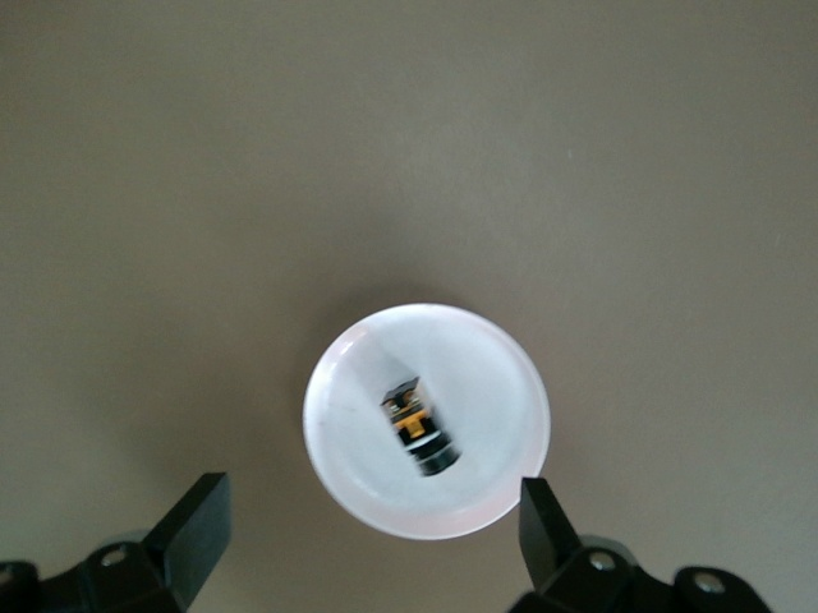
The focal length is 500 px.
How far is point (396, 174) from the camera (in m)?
0.369
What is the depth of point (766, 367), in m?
0.361
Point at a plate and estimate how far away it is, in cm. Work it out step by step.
Position in the image: (481, 382)
Endpoints: (303, 422), (548, 422)
Size in pixels = 548 − 303 = 245 px
Real size ≈ 18.7 cm
Depth = focal length × real size ÷ size in pixels = 500 × 18.7 ÷ 245 = 38.2 cm
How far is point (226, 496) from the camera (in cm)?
14.9
